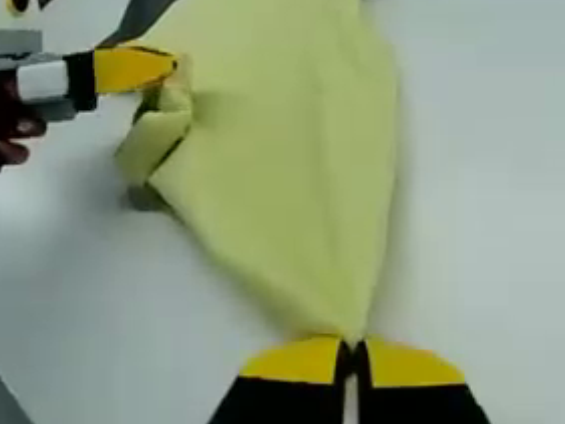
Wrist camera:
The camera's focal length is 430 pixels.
* **sensor-to-spot at (190, 226) distance:** 8.4 inches
* **the spot at (73, 408) distance from lens:** 8.3 inches
* **the spot at (51, 43) camera range:** 32.5 inches
* **the spot at (370, 362) camera distance:** 4.0 inches
